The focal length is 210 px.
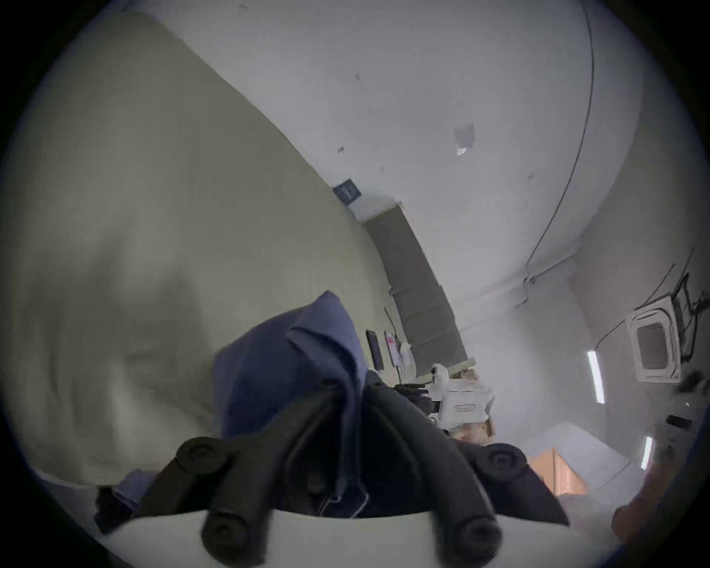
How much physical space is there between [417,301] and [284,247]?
0.86 m

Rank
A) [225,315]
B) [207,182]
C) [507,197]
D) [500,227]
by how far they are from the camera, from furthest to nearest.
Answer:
1. [500,227]
2. [507,197]
3. [207,182]
4. [225,315]

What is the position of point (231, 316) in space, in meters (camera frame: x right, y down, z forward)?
(-0.184, 0.047, 0.275)

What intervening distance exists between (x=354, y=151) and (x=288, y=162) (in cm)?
53.0

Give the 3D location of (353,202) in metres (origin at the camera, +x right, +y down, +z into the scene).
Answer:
(-0.011, -0.591, 1.427)

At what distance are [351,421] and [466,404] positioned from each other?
32.9cm

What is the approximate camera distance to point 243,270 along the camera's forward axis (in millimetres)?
329

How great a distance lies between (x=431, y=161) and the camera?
4.039ft

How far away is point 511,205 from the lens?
1798mm

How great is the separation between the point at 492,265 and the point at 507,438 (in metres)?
4.28

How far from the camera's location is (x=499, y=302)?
455.4 cm

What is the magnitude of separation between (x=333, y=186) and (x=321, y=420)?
1.39 metres

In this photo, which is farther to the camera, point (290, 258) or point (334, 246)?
point (334, 246)

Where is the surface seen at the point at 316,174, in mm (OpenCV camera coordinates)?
(-207, -586, 1005)

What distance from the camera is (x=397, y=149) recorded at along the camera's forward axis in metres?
1.11

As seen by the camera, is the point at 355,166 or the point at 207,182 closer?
the point at 207,182

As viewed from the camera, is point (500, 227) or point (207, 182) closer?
point (207, 182)

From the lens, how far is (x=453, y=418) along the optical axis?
0.29 m

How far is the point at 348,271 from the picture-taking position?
81.2 cm

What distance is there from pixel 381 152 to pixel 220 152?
3.344ft

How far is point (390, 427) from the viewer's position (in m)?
0.06

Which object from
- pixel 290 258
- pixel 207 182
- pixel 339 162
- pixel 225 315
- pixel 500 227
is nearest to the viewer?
pixel 225 315

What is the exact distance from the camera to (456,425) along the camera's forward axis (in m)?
0.29
